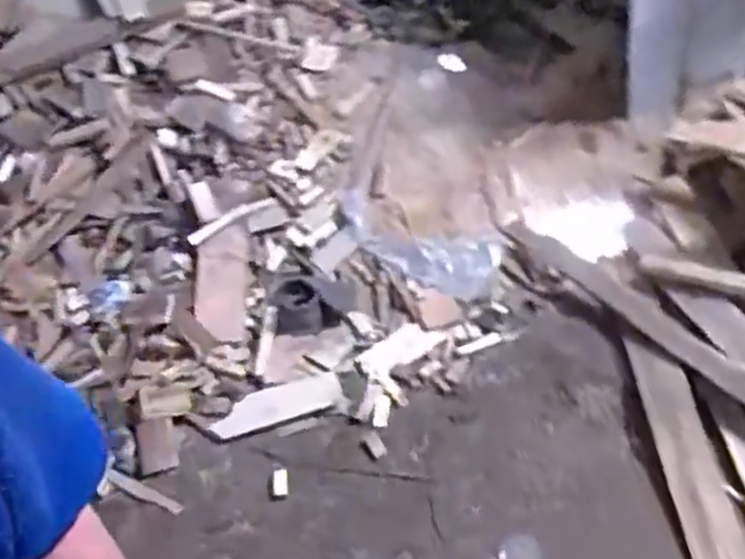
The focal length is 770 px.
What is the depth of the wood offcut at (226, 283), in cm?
193.8
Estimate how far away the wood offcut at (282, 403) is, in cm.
177.5
